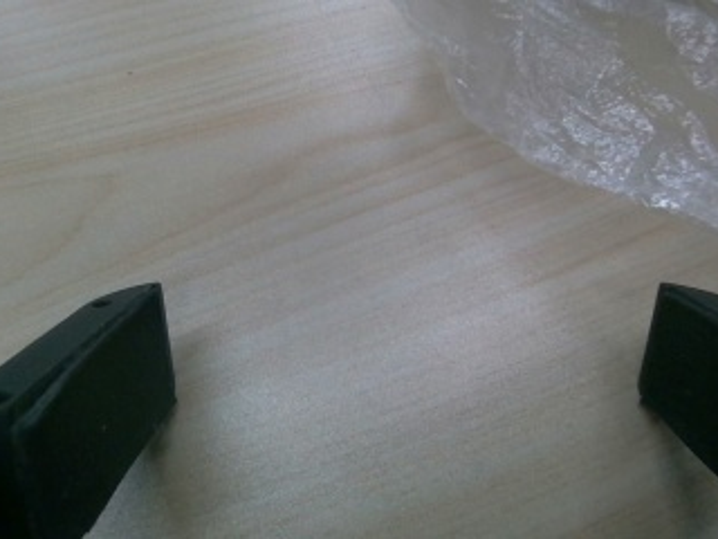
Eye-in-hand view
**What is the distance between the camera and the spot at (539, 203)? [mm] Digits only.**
123

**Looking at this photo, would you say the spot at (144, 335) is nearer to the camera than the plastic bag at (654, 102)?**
Yes

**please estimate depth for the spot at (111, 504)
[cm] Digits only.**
9.0

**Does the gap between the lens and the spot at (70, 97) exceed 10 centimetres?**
Yes

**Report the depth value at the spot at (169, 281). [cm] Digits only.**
11.2

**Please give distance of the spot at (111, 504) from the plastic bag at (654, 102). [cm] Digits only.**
16.2

